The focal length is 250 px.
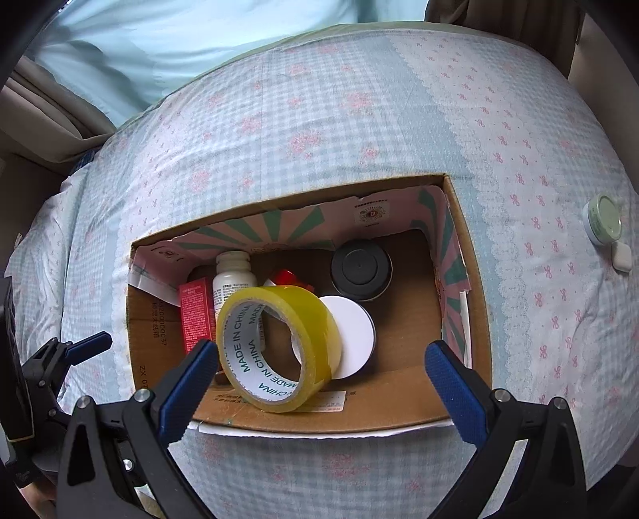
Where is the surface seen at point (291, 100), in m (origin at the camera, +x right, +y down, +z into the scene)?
(-0.044, -0.276, 0.317)

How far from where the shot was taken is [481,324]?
12.9 cm

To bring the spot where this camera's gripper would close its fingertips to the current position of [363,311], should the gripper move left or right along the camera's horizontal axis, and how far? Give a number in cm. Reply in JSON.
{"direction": "right", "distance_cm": 3.4}

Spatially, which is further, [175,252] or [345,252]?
[175,252]

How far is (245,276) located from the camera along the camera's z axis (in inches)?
9.52

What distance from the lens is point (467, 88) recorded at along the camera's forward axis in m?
0.250

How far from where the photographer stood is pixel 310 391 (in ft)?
0.485

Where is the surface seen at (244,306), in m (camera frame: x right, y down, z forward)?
(-0.057, 0.026, 0.180)

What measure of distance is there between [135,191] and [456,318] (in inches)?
22.31

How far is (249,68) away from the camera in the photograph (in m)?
0.366

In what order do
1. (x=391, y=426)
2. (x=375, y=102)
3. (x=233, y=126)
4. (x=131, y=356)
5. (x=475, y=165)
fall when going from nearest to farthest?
(x=391, y=426) → (x=131, y=356) → (x=475, y=165) → (x=375, y=102) → (x=233, y=126)

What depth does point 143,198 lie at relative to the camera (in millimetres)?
365

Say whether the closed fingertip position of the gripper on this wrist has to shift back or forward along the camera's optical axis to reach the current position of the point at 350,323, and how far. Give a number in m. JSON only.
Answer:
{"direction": "forward", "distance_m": 0.059}

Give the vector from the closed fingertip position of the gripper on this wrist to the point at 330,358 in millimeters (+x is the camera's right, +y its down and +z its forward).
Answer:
(7, 23, 35)

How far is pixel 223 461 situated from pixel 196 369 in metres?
0.273

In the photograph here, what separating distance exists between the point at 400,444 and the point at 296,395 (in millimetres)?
152

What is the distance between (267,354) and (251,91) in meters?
0.440

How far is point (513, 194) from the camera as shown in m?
0.216

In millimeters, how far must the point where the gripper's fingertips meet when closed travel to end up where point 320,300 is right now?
60

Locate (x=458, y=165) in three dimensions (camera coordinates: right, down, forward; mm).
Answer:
(167, -129, 238)

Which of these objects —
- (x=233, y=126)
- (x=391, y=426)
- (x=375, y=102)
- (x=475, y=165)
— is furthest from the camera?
(x=233, y=126)

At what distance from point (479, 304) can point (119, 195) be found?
64.8cm

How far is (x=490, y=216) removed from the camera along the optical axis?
0.733 feet

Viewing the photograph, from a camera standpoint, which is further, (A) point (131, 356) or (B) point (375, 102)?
(B) point (375, 102)

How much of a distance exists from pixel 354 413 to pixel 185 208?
350 millimetres

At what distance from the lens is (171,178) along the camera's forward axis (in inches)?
13.78

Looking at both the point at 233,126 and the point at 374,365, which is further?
the point at 233,126
